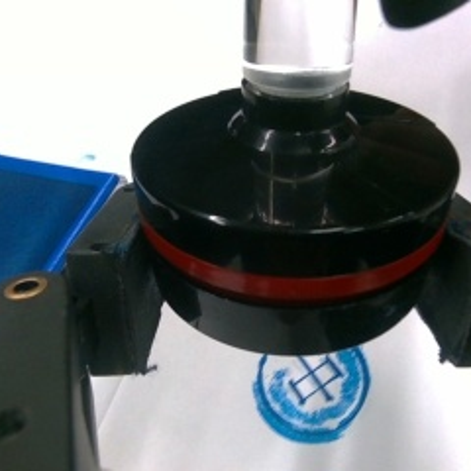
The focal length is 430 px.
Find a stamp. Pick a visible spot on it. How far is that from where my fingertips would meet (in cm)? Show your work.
Where the fingertips would meet: at (278, 217), depth: about 10.8 cm
Stamp: at (309, 387), depth: about 15.4 cm
Forward = object depth - fingertip depth = 15.4 - 10.8 = 4.6 cm
Right of the fingertips: about 1.3 cm
Down from the fingertips: about 6.0 cm
Straight-line distance = sqrt(forward^2 + right^2 + down^2) = sqrt(4.6^2 + 1.3^2 + 6.0^2) = 7.7 cm
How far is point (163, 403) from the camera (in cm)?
15.7
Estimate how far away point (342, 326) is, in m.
0.070
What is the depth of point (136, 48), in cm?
30.6
